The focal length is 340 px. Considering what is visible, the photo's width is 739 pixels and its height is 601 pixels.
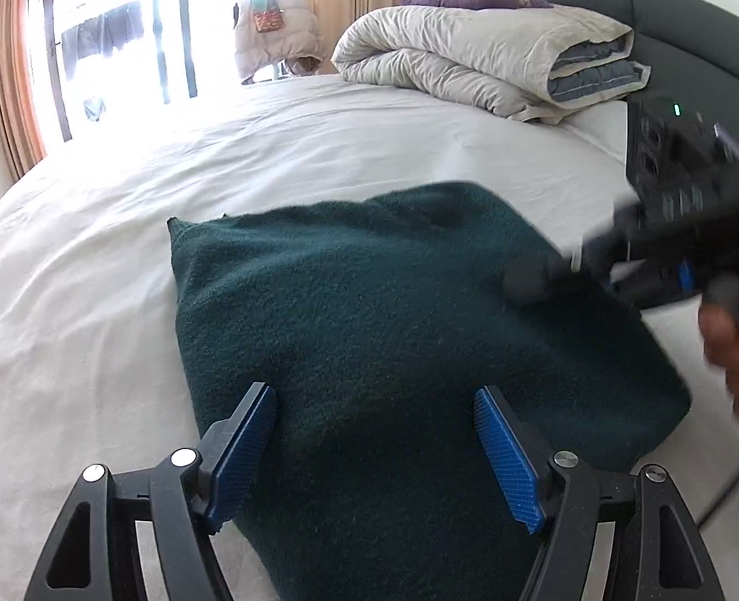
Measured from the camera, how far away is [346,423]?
0.360ft

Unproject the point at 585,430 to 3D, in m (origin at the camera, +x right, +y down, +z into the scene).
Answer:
(0.091, 0.055, 0.115)

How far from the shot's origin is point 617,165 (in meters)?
0.520

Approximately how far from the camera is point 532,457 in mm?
72

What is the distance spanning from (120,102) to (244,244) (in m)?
2.460

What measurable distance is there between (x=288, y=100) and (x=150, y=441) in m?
0.772

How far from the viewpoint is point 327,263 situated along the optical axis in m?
0.158

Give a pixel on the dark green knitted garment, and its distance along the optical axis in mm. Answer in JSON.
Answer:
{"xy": [413, 380], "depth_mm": 121}

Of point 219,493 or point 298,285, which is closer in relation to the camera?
point 219,493

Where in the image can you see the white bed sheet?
[82, 288]

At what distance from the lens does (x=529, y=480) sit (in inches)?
2.57

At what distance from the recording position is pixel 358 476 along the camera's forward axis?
0.335 ft

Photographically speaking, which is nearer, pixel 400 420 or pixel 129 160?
pixel 400 420

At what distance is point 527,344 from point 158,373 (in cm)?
18.5

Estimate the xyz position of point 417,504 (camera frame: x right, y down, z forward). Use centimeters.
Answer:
(1.6, 6.8, 9.8)

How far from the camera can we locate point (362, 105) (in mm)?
619

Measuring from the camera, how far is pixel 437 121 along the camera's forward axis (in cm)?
54.2

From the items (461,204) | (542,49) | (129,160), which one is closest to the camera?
(461,204)

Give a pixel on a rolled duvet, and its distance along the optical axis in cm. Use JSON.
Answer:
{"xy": [472, 56], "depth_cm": 72.1}

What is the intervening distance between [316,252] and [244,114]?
0.599 m
